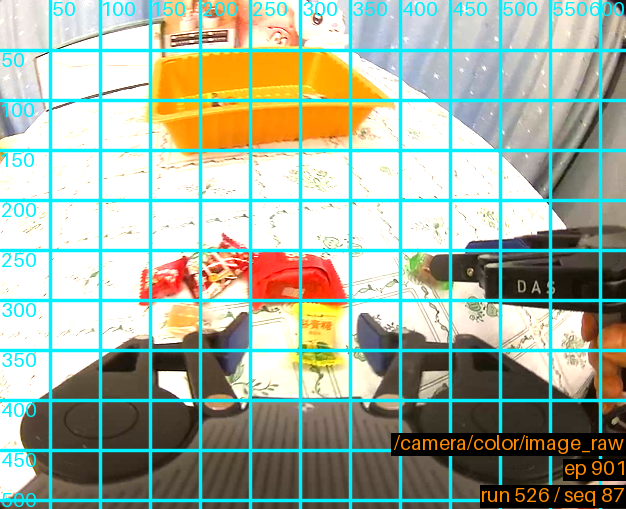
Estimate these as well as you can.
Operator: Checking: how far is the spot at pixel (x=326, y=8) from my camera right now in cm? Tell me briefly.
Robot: 42.9 centimetres, roughly.
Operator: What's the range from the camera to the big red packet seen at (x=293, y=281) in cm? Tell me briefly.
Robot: The depth is 17.9 centimetres.
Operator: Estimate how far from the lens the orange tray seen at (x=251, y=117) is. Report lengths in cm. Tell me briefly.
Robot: 26.5 centimetres or so.
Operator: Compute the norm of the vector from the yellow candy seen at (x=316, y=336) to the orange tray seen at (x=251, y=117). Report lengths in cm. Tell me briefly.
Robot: The distance is about 21.4 centimetres.
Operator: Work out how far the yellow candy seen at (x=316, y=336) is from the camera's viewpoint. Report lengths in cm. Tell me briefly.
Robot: Roughly 17.0 centimetres.
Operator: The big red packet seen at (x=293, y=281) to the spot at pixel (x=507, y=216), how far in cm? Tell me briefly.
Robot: approx 28.7 centimetres
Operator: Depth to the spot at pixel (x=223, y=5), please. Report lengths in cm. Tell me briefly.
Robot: Around 37.5 centimetres.
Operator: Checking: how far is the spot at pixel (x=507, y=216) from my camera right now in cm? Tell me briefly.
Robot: Maybe 29.5 centimetres.
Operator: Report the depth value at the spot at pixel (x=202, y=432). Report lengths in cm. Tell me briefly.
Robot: Close to 4.8 centimetres.
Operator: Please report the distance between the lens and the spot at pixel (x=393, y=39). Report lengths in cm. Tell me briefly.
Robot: The camera is 68.3 centimetres from the spot at pixel (x=393, y=39).
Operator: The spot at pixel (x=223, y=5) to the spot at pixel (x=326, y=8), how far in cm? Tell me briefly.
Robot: Approximately 19.9 centimetres.
